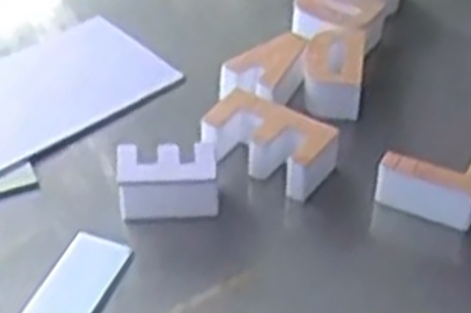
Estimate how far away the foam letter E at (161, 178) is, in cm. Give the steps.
Edges: (116, 181), (217, 181)
True size: about 8.5 cm
Apparent size = 217 - 116 = 101 px
Focal length: about 1070 px
Depth = focal length * true size / apparent size = 1070 * 8.5 / 101 = 90.0 cm
